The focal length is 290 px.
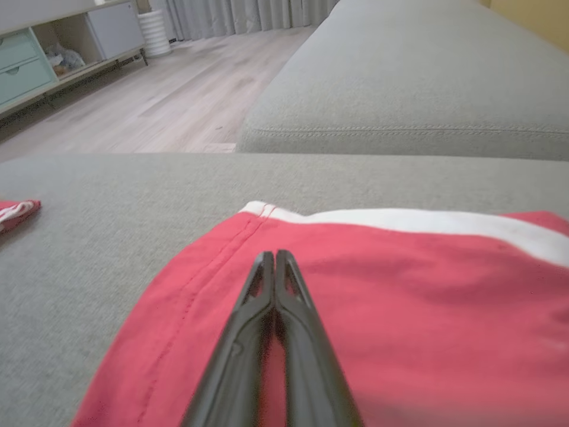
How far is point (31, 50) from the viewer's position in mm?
1706

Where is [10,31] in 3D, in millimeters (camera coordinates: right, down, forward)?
(-1527, -1027, 1571)

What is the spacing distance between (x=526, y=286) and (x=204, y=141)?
1267 millimetres

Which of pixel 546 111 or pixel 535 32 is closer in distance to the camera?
pixel 546 111

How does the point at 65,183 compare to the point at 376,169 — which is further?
the point at 65,183

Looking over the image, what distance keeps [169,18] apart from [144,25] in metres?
0.789

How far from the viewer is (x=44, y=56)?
1.776 metres

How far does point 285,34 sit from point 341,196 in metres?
3.168

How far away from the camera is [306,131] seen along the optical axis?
0.427m

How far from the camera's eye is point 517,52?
1.634 ft

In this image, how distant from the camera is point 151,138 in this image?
135.9 centimetres

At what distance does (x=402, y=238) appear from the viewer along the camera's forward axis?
12.0 centimetres

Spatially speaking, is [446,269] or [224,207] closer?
[446,269]

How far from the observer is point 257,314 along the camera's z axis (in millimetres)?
76

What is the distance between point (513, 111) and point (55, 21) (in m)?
2.846

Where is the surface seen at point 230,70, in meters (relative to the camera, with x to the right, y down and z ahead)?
(-0.377, -0.996, 2.115)

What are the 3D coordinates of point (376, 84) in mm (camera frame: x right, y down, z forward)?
(134, -188, 450)

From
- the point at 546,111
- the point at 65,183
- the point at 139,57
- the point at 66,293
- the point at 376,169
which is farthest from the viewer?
the point at 139,57

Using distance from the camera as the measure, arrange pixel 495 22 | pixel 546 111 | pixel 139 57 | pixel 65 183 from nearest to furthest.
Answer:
pixel 65 183 → pixel 546 111 → pixel 495 22 → pixel 139 57

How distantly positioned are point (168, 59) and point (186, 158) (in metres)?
2.968

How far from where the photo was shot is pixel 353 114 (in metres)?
0.419

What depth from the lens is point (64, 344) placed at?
0.136 meters

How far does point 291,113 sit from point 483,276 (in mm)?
386
